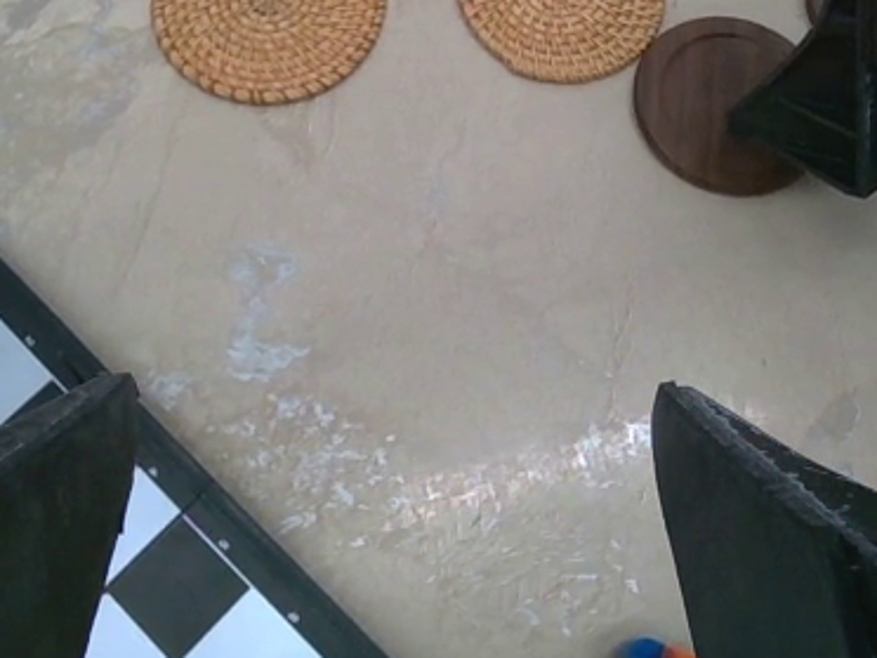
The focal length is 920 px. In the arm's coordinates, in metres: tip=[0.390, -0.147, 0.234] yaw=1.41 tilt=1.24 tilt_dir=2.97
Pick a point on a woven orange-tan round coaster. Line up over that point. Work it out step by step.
Woven orange-tan round coaster: at (269, 3)
Where the gripper would land: (405, 539)
Error right in the picture ~ -0.064 m
Error up in the picture ~ 0.235 m
Picture right, in the arm's axes = (cos(yaw), sin(yaw)) = (cos(1.41), sin(1.41)) = (0.160, 0.987)
Picture up, in the arm's axes = (-sin(yaw), cos(yaw)) = (-0.987, 0.160)
Move = error right * picture right + error up * picture up = -0.064 * (0.160, 0.987) + 0.235 * (-0.987, 0.160) = (-0.242, -0.026) m
Goal = tip + move = (0.390, -0.147) + (-0.242, -0.026) = (0.148, -0.173) m
Length of the move = sqrt((-0.242)**2 + (-0.026)**2) = 0.243 m
Already lined up (within 0.02 m)? 0.243 >= 0.02, so no
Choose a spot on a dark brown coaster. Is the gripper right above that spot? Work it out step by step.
Dark brown coaster: at (703, 62)
Where the gripper would land: (405, 539)
Error right in the picture ~ 0.134 m
Error up in the picture ~ 0.208 m
Picture right, in the arm's axes = (cos(yaw), sin(yaw)) = (cos(1.41), sin(1.41)) = (0.160, 0.987)
Picture up, in the arm's axes = (-sin(yaw), cos(yaw)) = (-0.987, 0.160)
Move = error right * picture right + error up * picture up = 0.134 * (0.160, 0.987) + 0.208 * (-0.987, 0.160) = (-0.184, 0.166) m
Goal = tip + move = (0.390, -0.147) + (-0.184, 0.166) = (0.206, 0.019) m
Length of the move = sqrt((-0.184)**2 + 0.166**2) = 0.248 m
Lined up (within 0.02 m)? 0.248 >= 0.02, so no
